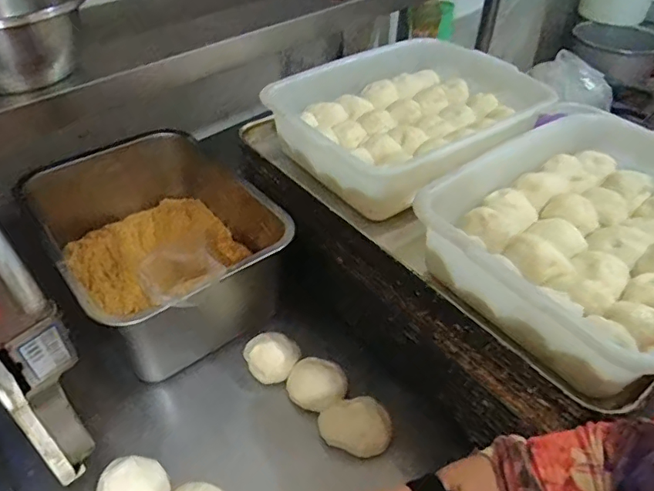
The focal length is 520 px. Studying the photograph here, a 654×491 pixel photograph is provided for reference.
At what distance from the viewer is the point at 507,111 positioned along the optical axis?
2.449 feet

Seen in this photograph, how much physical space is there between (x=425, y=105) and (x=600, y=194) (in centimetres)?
28.0

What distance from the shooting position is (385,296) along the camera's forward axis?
1.952 feet

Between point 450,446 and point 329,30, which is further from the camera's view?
point 329,30

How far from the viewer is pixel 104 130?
1012mm

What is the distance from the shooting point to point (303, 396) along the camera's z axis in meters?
0.616

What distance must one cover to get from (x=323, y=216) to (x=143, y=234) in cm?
34.1

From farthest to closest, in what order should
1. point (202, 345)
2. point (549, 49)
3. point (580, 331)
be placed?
point (549, 49), point (202, 345), point (580, 331)

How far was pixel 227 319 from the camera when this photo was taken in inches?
26.80

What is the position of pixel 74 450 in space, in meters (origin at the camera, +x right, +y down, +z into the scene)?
(-0.258, 0.209, 0.531)

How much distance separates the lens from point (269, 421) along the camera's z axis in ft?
2.029

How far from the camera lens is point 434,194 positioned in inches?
21.05

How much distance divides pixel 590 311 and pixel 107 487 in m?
0.496

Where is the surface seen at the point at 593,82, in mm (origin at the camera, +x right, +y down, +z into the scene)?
(765, -466, 1493)

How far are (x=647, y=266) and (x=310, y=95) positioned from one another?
0.489 meters

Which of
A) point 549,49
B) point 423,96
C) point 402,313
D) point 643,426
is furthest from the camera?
point 549,49

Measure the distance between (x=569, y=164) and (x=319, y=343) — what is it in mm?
399

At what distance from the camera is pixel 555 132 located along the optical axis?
0.666m

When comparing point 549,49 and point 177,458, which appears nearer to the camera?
point 177,458

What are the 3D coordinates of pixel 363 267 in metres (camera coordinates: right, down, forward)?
(0.043, 0.026, 0.607)

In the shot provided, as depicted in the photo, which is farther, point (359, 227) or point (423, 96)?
point (423, 96)

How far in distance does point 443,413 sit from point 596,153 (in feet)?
1.241

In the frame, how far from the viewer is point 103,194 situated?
79.7 cm
